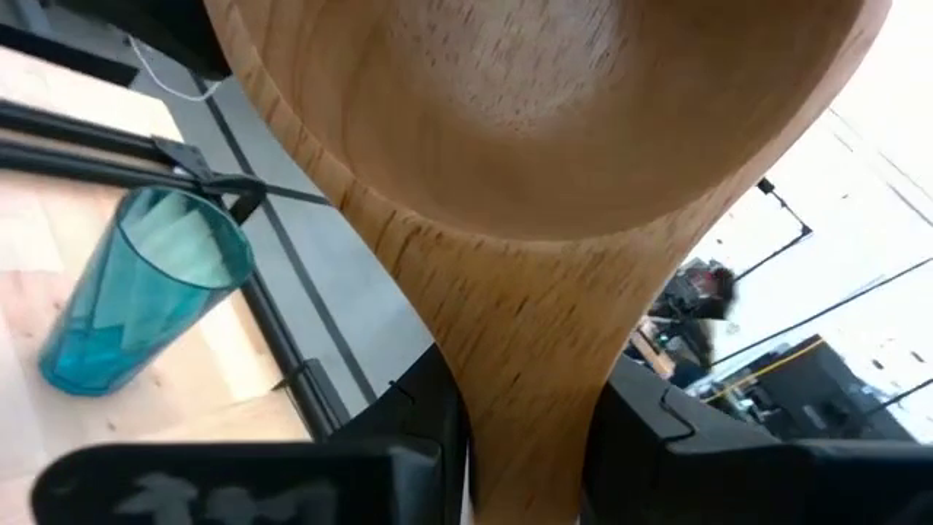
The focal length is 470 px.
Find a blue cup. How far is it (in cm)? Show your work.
Position in the image: (201, 261)
Edges: (101, 394), (205, 199)
Apparent size = sqrt((205 - 101)^2 + (394 - 199)^2) = 221 px
Real size ≈ 16.8 cm
Depth = focal length * real size / apparent size = 470 * 16.8 / 221 = 35.7 cm
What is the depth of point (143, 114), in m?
0.584
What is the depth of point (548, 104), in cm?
10.9
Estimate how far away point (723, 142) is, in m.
0.079
